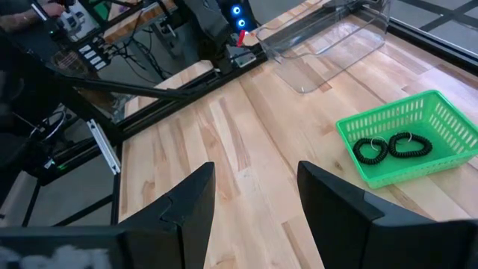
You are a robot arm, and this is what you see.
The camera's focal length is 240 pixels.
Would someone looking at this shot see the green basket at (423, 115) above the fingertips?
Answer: Yes.
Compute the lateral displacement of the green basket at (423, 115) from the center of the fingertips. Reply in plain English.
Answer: The lateral move that lines the hand up with the green basket at (423, 115) is 28.7 cm to the right.
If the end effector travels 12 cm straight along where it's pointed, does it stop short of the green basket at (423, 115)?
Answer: Yes
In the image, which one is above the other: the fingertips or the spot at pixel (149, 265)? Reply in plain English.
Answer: The fingertips appear above the spot at pixel (149, 265) in the image.
